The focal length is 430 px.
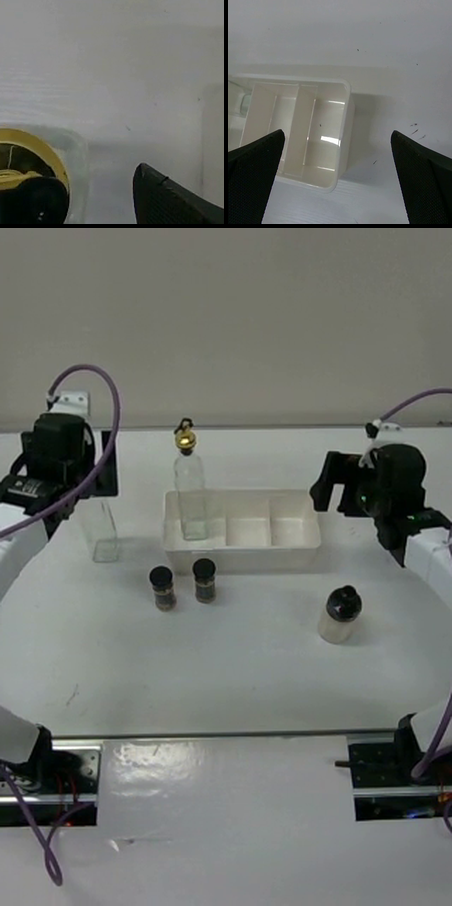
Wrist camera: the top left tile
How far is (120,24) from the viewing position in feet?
1.28

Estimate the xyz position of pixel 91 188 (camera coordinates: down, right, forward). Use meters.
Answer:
(0.064, -0.018, 0.367)

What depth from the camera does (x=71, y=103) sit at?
375 mm

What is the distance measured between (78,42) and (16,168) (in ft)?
0.94

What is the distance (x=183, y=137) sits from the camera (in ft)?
1.25

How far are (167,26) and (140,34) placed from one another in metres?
0.03

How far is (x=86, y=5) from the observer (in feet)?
1.28

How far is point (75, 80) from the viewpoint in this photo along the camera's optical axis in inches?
14.89

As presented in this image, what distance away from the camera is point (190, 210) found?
0.342 ft

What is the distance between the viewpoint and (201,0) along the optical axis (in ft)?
1.32

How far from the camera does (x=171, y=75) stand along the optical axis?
15.31 inches

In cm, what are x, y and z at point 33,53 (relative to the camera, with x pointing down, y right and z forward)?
(-5.2, -6.9, 37.7)

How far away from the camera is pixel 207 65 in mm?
394

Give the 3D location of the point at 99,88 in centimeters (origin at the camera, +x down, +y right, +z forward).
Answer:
(-2.0, -1.2, 38.0)

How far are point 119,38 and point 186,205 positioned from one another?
294 millimetres

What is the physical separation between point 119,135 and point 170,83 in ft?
0.21

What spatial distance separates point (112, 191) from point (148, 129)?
0.06 metres
